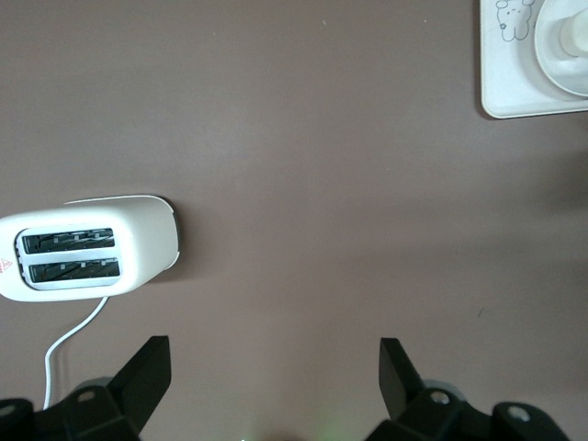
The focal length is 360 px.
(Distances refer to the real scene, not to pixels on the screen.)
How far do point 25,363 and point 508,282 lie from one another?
36.54 inches

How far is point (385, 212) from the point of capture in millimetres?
626

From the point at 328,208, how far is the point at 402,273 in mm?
180

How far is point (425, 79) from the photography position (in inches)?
23.25

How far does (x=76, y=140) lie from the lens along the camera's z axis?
0.618m

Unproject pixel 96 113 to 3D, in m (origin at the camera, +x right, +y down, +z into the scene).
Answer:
(-0.346, -0.192, 0.611)

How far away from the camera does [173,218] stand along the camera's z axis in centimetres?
62.3

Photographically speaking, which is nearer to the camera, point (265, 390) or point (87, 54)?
point (87, 54)

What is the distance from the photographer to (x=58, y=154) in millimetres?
623

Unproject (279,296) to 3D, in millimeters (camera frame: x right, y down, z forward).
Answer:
(-31, 132, 655)

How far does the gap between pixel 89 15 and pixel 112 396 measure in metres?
0.684

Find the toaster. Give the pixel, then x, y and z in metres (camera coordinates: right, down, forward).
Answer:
(86,256), at (-0.310, 0.048, 0.521)

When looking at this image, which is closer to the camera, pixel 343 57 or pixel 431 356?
pixel 343 57

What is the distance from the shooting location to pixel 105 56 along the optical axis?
1.954 ft

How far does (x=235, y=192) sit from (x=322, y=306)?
0.260 meters

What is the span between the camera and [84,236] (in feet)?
1.737

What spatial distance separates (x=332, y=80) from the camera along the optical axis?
0.594m
